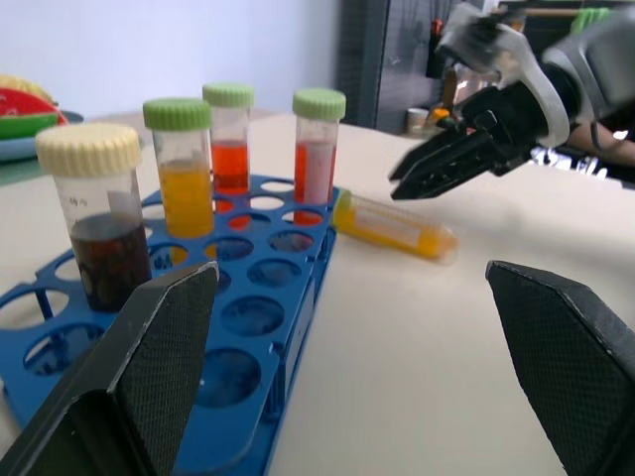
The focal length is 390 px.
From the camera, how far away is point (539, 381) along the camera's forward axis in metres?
0.079

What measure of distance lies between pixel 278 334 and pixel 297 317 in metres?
0.023

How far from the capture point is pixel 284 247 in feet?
0.790

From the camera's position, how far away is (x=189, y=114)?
20.3cm

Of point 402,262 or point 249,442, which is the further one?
point 402,262

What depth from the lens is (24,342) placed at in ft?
0.508

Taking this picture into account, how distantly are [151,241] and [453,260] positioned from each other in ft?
0.732

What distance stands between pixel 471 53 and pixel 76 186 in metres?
0.260

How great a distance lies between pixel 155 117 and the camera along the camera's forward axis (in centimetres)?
19.9

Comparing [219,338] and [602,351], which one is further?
[219,338]

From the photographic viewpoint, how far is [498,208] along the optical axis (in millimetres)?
415

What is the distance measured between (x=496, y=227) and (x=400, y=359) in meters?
0.210

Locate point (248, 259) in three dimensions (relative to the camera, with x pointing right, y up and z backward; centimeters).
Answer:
(-3.8, -1.1, -21.8)

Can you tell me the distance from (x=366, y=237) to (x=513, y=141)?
0.434ft

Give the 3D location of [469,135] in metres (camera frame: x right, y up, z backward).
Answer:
(0.112, 0.078, -0.290)

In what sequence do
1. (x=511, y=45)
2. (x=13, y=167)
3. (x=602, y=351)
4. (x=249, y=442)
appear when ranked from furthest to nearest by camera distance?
(x=13, y=167), (x=511, y=45), (x=249, y=442), (x=602, y=351)

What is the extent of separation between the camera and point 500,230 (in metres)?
0.364

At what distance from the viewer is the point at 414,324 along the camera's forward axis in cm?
24.4

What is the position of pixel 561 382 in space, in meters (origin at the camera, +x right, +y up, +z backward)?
(0.045, -0.026, -0.072)

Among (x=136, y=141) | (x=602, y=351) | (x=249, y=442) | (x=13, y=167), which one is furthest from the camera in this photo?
(x=13, y=167)

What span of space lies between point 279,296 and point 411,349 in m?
0.087

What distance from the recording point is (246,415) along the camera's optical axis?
0.130 metres

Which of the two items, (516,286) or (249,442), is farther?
(249,442)
